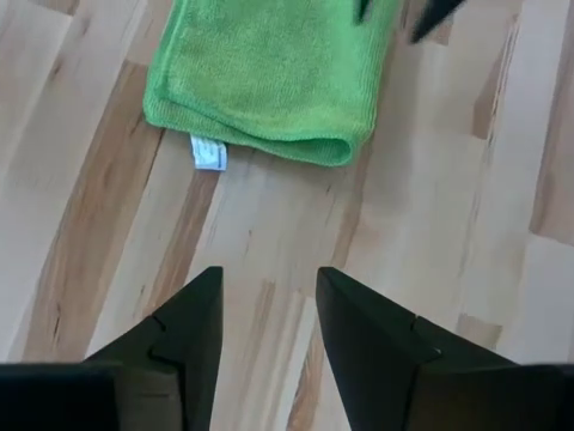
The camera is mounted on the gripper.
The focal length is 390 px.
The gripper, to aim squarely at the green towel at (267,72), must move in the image up.
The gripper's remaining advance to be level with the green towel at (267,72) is 197 millimeters.
